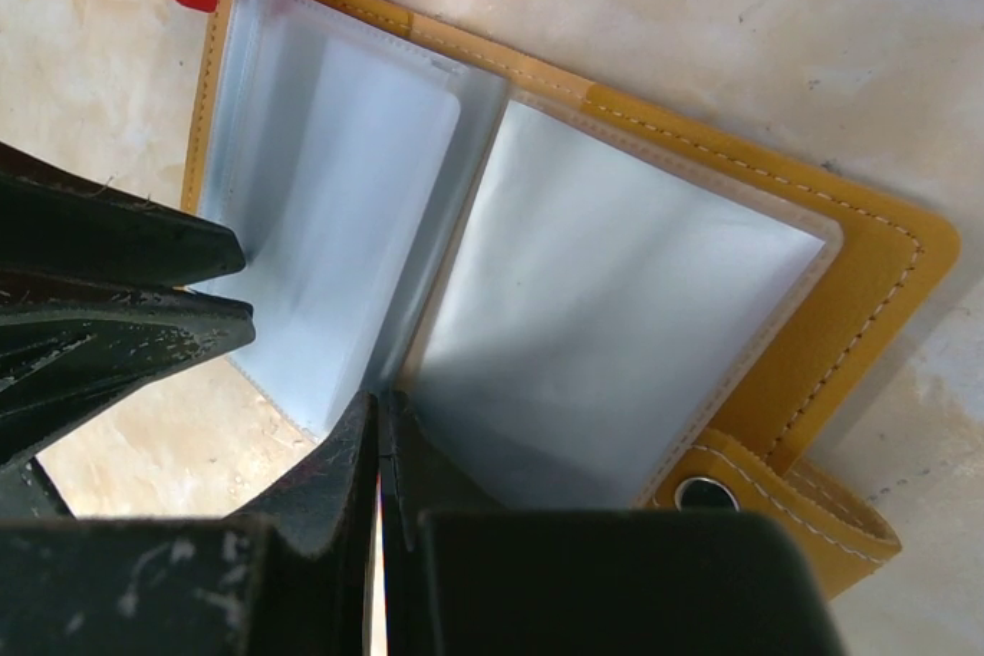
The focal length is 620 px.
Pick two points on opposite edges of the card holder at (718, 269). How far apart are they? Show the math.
Physical size ~ 15.3 cm
Opposite edges: (190, 160), (845, 394)
Apparent size = sqrt((845 - 190)**2 + (394 - 160)**2) = 696 px
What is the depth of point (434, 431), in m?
0.14
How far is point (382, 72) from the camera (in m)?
0.13
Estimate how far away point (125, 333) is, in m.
0.13
